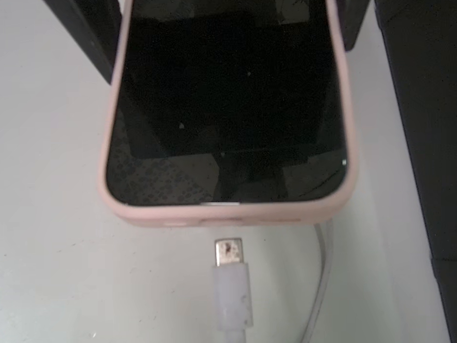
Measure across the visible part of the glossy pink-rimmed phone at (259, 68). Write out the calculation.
Actual size ≈ 6.7 cm
Edge pixels: (114, 68), (347, 68)
Size in pixels = 347 - 114 = 233 px
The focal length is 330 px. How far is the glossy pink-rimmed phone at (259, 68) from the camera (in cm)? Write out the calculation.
Distance = focal length × actual size / size in pixels = 330 × 6.7 / 233 = 9.5 cm
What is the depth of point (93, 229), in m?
0.172
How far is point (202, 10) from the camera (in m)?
0.101
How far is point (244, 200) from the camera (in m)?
0.081
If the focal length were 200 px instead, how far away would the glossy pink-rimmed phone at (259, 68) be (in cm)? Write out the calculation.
Distance = focal length × actual size / size in pixels = 200 × 6.7 / 233 = 5.8 cm
